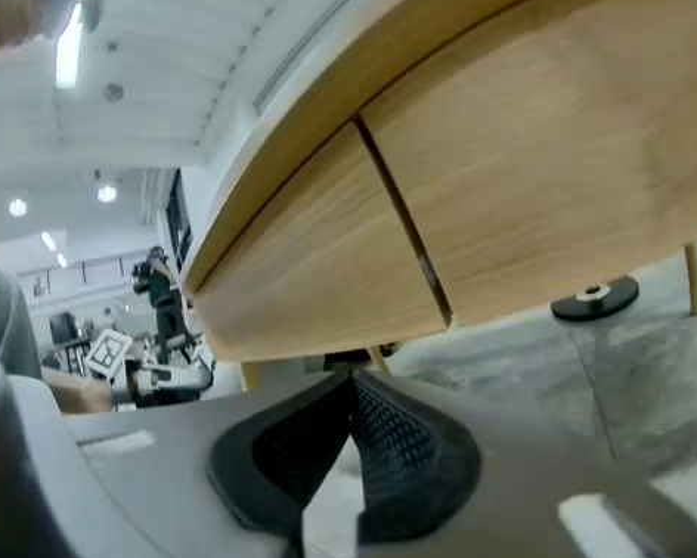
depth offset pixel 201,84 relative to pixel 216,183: -2.6 feet.
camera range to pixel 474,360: 1.9 feet.
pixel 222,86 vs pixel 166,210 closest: Pixel 222,86.
